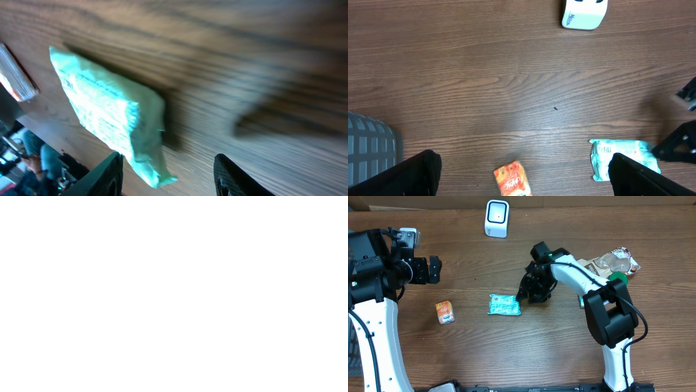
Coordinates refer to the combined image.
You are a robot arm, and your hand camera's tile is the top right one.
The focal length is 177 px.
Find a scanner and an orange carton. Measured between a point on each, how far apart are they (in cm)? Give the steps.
Scanner: pixel (583, 13), depth ~ 38.4 cm
Orange carton: pixel (511, 178), depth ~ 32.0 cm
Gap in the image plane ~ 36.4 cm
Depth gap = 38.4 - 32.0 = 6.4 cm
Straight-line distance = sqrt(gap in the image plane**2 + depth gap**2) = sqrt(36.4**2 + 6.4**2) = 37.0 cm
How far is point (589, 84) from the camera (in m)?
0.398
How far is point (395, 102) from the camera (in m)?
0.377
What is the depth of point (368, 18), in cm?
42.5
